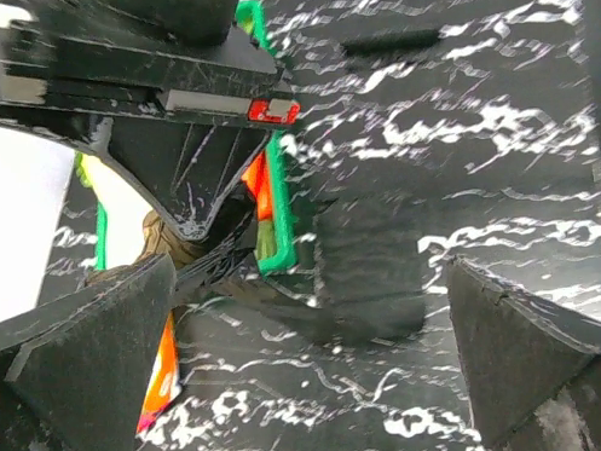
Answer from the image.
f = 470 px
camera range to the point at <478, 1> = 56.3 centimeters
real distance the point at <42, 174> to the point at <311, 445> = 52.9 centimeters
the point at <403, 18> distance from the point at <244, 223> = 47.3 centimeters
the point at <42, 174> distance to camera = 68.9 centimeters
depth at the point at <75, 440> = 9.7 centimeters
